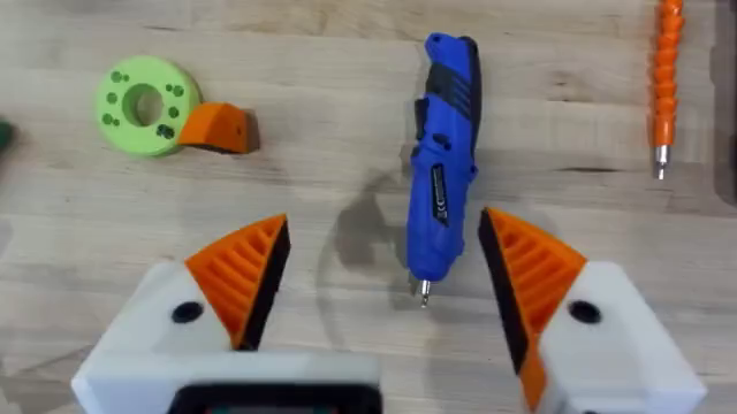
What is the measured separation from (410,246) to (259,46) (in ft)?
0.749

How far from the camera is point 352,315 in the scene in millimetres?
386

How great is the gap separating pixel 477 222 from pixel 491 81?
0.127 metres

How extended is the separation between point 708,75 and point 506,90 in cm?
17.5

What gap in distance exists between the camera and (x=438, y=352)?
15.08 inches

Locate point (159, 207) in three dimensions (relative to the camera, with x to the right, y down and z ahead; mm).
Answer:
(-200, 6, 393)

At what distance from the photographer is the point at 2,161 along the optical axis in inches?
15.75

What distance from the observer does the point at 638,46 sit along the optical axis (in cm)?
37.0

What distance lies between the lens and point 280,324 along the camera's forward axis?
390mm

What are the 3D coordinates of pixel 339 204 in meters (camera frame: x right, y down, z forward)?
(-0.032, 0.003, 0.385)

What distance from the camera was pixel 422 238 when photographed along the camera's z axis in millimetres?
340

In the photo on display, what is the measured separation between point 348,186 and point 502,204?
5.50 inches

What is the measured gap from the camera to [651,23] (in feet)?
1.210

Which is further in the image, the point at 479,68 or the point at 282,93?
the point at 282,93

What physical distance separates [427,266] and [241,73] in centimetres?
24.3

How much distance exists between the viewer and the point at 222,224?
1.281 feet

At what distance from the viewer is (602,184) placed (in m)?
0.373

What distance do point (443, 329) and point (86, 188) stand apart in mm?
359

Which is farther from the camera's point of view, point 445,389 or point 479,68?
point 445,389

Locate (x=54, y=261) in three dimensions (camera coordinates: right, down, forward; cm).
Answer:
(-30.4, 5.8, 40.0)

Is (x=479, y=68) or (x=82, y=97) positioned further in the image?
(x=82, y=97)
